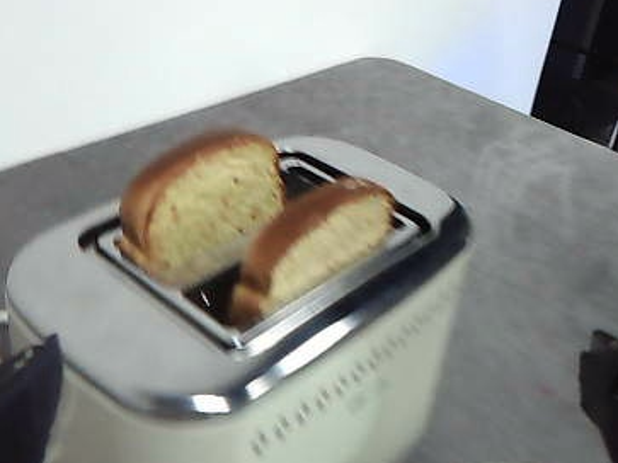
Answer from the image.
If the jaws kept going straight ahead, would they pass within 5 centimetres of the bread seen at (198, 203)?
No.

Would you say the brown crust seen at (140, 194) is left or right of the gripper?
Left.

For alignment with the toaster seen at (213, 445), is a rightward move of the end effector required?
No.

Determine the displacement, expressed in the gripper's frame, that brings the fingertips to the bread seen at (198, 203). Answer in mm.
Left by 68 millimetres, down by 72 millimetres, forward by 270 millimetres.

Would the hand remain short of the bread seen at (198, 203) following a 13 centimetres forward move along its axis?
Yes.

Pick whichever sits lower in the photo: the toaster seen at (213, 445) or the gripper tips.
The toaster seen at (213, 445).

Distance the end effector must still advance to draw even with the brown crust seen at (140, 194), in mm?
251 millimetres.

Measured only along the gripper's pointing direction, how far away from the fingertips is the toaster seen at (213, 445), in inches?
6.3 inches.

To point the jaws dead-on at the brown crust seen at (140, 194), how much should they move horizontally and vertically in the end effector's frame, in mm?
Left by 93 millimetres, down by 60 millimetres.

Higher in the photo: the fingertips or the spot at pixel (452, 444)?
The fingertips.

